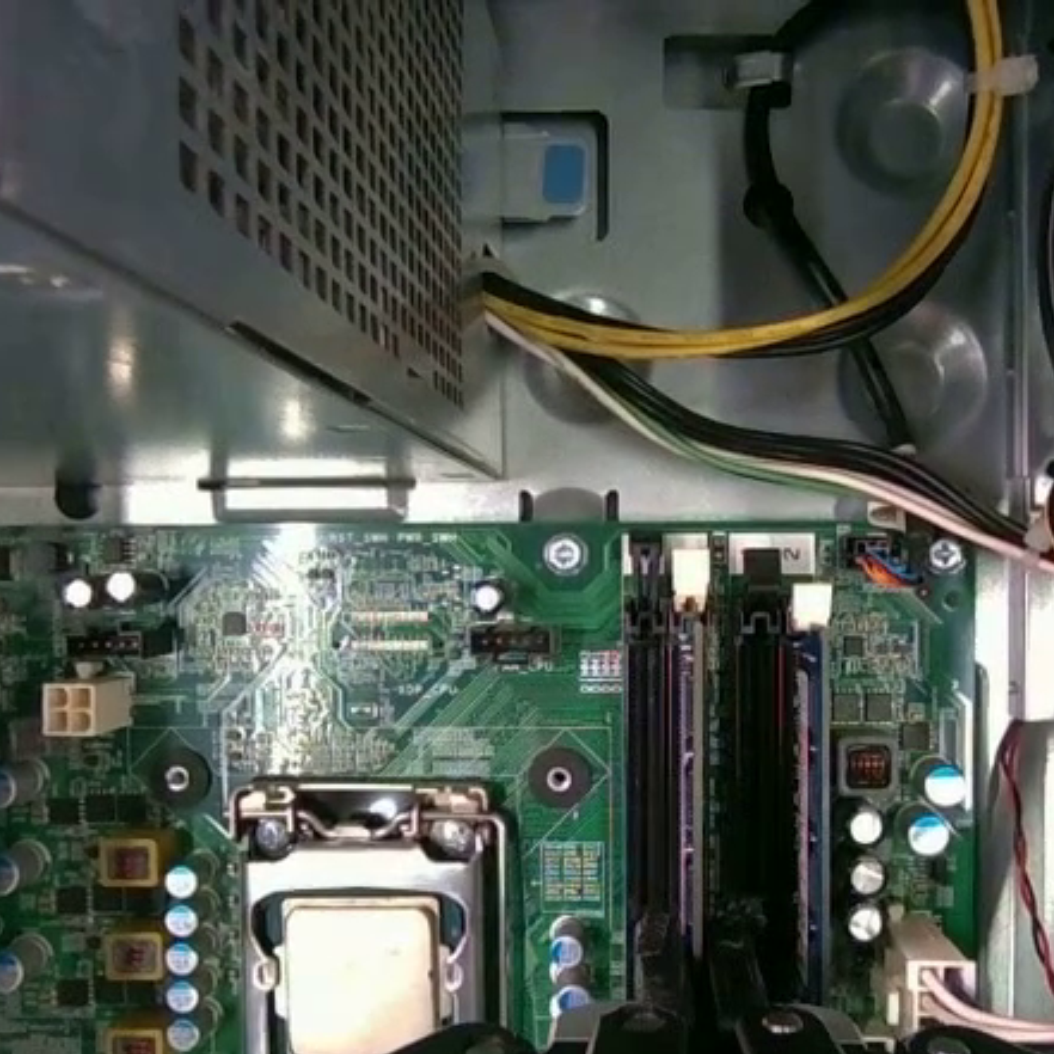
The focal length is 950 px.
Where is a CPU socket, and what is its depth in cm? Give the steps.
Location: (376, 883)
Edge pixels: (246, 947), (506, 933)
Apparent span = sqrt((506 - 246)^2 + (947 - 933)^2) = 260 px
Real span: about 4.9 cm
Distance = focal length * real span / apparent span = 950 * 4.9 / 260 = 17.9 cm
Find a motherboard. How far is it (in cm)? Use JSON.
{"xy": [247, 806], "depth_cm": 18.2}
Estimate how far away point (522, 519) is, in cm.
19.1
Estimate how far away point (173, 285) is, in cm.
6.0
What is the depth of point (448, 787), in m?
0.18
